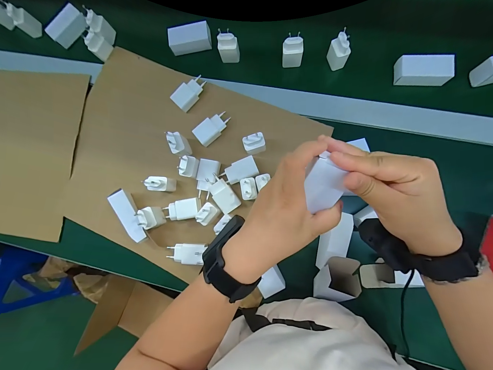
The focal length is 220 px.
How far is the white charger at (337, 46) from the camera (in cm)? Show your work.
Opposite edges: (345, 27), (331, 70)
True size ≈ 9.1 cm
Size in the image = √((345 - 331)² + (70 - 27)²) = 45 px
Depth = focal length · true size / size in the image = 220 · 9.1 / 45 = 44.5 cm
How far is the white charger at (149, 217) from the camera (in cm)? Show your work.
Opposite edges: (138, 223), (164, 214)
True size ≈ 5.3 cm
Size in the image = √((164 - 138)² + (223 - 214)²) = 28 px
Depth = focal length · true size / size in the image = 220 · 5.3 / 28 = 41.6 cm
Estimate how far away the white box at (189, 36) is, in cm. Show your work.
Opposite edges: (168, 42), (210, 34)
True size ≈ 9.7 cm
Size in the image = √((210 - 168)² + (42 - 34)²) = 43 px
Depth = focal length · true size / size in the image = 220 · 9.7 / 43 = 49.6 cm
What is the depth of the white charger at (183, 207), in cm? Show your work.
Opposite edges: (168, 212), (201, 206)
True size ≈ 6.7 cm
Size in the image = √((201 - 168)² + (212 - 206)²) = 34 px
Depth = focal length · true size / size in the image = 220 · 6.7 / 34 = 43.4 cm
